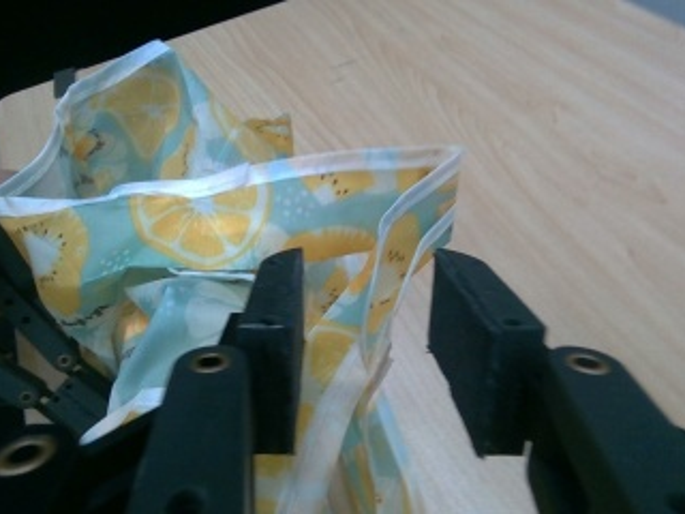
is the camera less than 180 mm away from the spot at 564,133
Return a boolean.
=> False
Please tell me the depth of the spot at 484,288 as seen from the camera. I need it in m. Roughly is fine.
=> It's roughly 0.09 m from the lens.
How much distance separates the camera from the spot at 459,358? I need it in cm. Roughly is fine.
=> It's 9 cm away.
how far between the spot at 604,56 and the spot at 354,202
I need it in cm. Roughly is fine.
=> Close to 39 cm.
